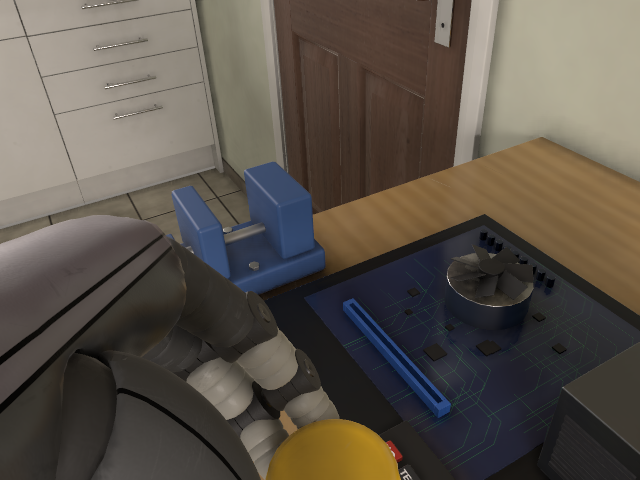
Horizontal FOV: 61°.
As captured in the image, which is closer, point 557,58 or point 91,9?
point 557,58

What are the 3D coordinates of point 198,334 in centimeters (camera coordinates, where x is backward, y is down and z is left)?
(-14.6, 2.5, 3.2)

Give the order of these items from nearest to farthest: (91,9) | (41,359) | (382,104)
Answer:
(41,359), (382,104), (91,9)

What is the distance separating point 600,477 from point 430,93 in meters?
0.849

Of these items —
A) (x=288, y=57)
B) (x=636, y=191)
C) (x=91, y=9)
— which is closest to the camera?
(x=636, y=191)

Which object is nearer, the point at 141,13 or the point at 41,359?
the point at 41,359

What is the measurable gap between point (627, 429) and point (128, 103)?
7.277 ft

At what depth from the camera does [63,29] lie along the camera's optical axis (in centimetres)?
197.0

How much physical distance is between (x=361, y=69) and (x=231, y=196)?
1.246 m

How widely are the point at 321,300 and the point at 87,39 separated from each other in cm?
188.3

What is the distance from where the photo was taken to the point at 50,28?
1949 millimetres

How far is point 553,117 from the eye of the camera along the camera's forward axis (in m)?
0.829

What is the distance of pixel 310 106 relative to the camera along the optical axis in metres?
1.572

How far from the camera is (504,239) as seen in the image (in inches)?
24.46

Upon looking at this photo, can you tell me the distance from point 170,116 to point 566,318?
82.34 inches

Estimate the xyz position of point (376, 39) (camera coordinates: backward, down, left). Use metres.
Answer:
(-1.173, -0.429, -0.121)

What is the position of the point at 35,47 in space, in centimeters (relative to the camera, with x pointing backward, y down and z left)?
(-195.6, -68.6, 101.5)

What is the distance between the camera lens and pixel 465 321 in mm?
516

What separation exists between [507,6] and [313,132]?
2.729ft

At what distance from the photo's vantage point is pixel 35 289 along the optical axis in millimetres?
74

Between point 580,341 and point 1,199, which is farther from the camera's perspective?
point 1,199

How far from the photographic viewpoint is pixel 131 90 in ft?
7.193

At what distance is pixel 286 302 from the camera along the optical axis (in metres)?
0.555
